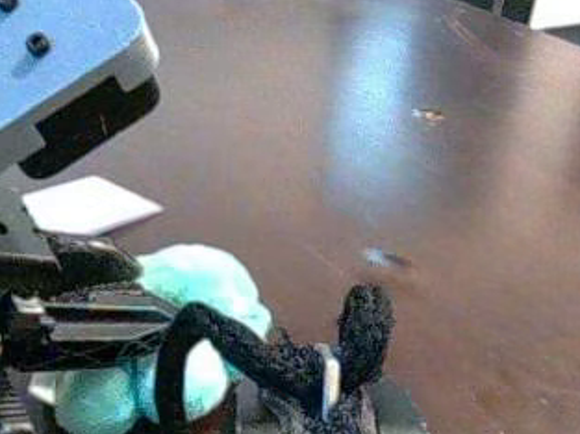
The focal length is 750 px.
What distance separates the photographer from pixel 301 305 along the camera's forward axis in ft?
1.115

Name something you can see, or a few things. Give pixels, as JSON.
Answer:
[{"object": "black cord", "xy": [264, 349]}]

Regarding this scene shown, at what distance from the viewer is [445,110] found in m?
0.590

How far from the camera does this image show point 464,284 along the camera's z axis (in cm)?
36.7

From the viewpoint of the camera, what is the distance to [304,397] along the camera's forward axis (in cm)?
8.8

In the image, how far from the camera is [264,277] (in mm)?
359

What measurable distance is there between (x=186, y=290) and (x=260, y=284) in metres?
0.084

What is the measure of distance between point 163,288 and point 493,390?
5.31 inches

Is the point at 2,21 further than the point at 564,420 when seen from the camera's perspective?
No

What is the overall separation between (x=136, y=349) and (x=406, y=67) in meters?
0.495

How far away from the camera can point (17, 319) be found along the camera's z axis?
205 mm

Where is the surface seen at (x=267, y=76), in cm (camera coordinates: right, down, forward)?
(-2.0, -11.4, 63.4)

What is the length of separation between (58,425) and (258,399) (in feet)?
0.637

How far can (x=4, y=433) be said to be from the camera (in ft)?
0.645

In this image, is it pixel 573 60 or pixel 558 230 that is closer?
pixel 558 230

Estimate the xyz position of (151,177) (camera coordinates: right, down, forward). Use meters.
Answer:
(-0.084, -0.023, 0.448)

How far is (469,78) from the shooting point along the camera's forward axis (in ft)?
2.186

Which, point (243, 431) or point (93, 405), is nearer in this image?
point (243, 431)
